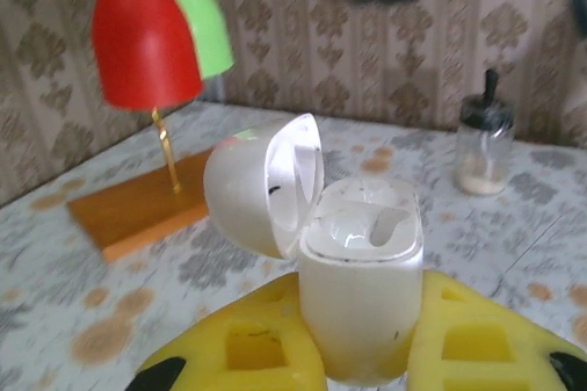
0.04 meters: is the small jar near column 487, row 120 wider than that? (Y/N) Y
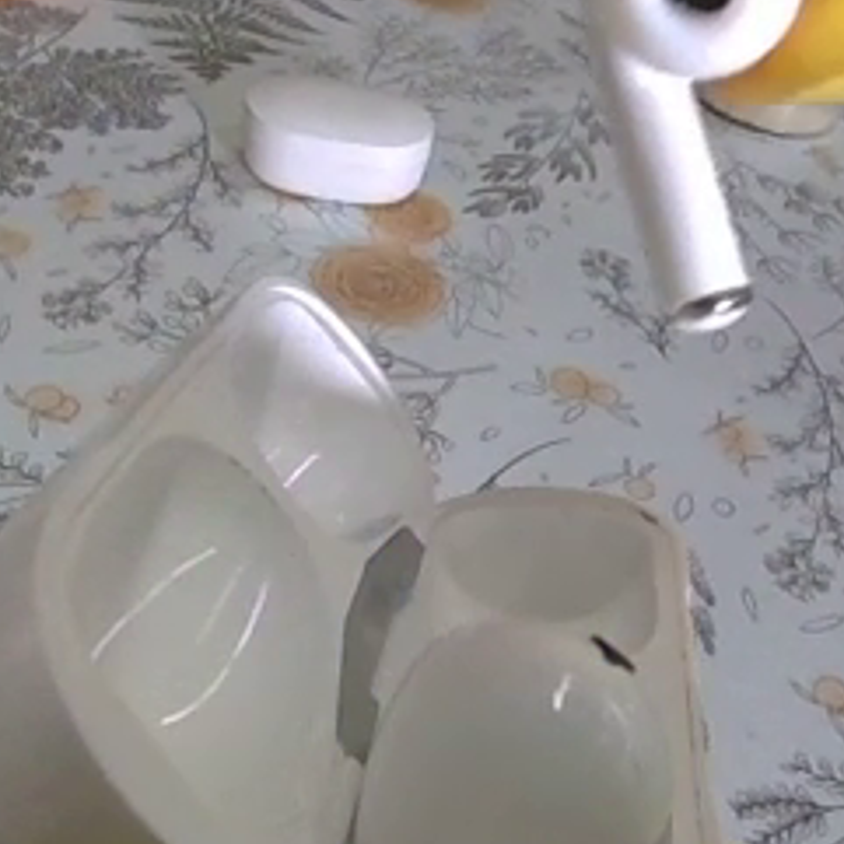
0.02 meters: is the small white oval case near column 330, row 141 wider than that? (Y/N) Y
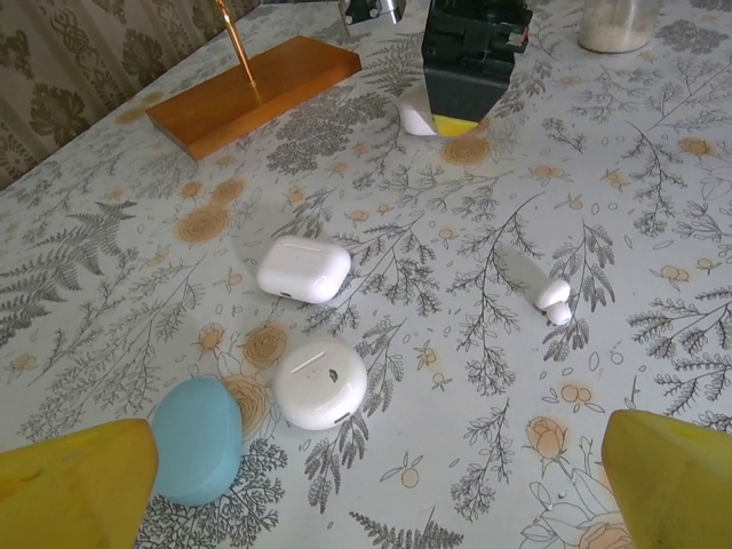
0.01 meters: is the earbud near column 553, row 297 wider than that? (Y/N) Y
